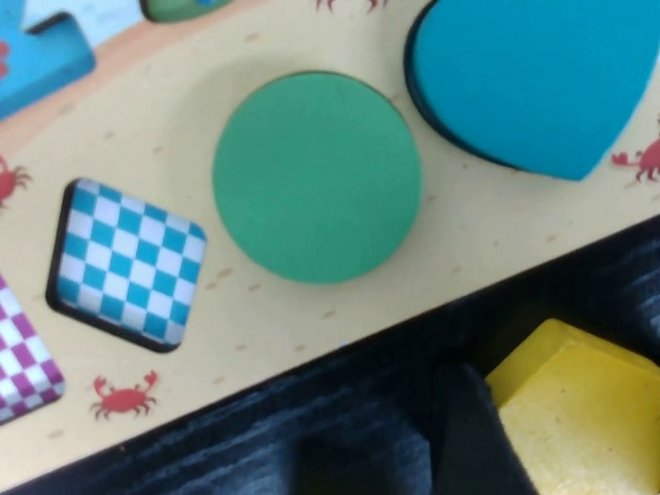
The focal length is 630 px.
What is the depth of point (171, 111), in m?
0.10
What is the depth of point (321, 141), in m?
0.10
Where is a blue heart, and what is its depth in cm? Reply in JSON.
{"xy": [536, 72], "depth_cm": 9.5}
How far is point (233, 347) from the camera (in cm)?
11.2
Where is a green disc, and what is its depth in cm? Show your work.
Location: (317, 175)
Opposite edges: (317, 72), (317, 282)
Span in pixels = 282 − 72 = 210 px
Actual span ≈ 3.3 cm
Distance = focal length × actual span ÷ span in pixels = 630 × 3.3 ÷ 210 = 9.9 cm
